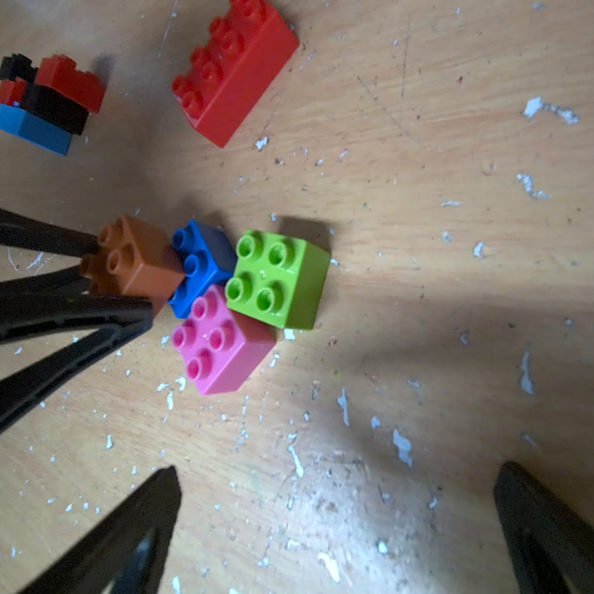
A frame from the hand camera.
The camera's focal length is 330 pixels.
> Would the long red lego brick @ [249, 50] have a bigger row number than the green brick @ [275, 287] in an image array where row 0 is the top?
no
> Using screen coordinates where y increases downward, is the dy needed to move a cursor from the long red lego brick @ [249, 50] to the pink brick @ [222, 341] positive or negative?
positive
